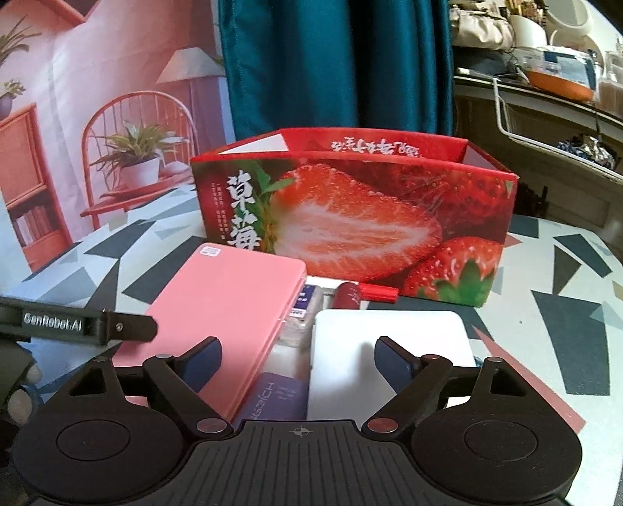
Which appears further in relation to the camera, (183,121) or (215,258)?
(183,121)

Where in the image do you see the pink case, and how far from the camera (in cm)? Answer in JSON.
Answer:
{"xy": [230, 308], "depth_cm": 20.4}

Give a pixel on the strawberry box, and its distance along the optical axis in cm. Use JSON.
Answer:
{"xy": [351, 218], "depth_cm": 23.9}

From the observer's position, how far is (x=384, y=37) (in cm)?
36.2

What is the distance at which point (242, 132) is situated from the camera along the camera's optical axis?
546 mm

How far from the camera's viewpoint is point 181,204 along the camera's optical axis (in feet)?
1.79

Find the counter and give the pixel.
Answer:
(565,311)

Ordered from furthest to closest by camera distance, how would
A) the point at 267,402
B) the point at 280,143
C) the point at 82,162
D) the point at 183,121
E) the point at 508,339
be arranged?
the point at 183,121, the point at 82,162, the point at 280,143, the point at 508,339, the point at 267,402

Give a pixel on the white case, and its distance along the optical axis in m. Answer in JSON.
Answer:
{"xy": [350, 357], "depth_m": 0.164}

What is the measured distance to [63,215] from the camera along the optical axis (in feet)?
2.40

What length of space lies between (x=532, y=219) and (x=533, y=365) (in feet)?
1.25

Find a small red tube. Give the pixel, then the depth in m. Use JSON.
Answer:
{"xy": [351, 296], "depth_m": 0.236}

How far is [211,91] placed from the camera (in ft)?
2.79

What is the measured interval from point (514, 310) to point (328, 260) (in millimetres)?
195

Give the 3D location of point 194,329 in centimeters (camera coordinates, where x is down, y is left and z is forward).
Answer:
(4.0, 7.3, 19.4)

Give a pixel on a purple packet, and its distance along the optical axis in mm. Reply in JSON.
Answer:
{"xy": [273, 397], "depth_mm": 160}

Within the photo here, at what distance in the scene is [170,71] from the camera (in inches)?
28.97

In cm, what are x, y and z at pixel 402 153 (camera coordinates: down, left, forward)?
(-17.3, -15.2, 38.3)

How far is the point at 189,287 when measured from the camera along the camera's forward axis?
222 mm

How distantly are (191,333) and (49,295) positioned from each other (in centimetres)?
29.9

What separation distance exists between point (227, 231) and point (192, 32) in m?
0.92

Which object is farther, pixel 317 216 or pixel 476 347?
pixel 317 216

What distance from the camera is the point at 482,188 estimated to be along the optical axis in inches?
7.18
